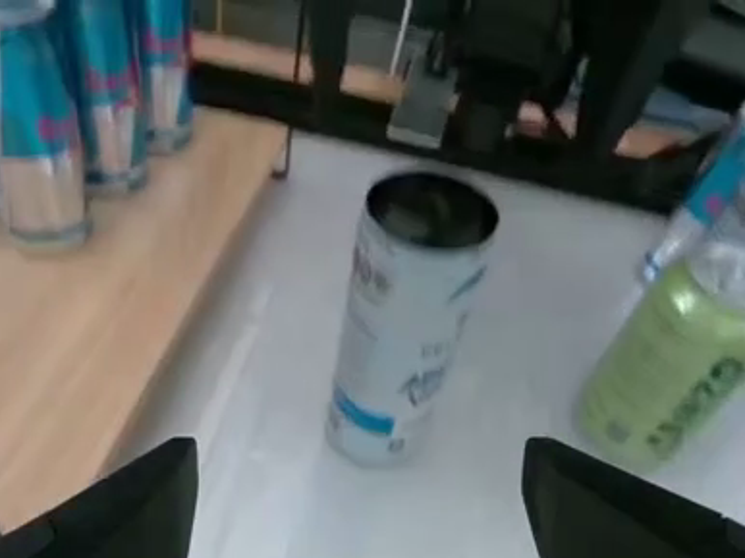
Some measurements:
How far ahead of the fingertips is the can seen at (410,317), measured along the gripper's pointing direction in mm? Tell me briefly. 151mm along the approach axis.
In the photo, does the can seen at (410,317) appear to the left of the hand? No.
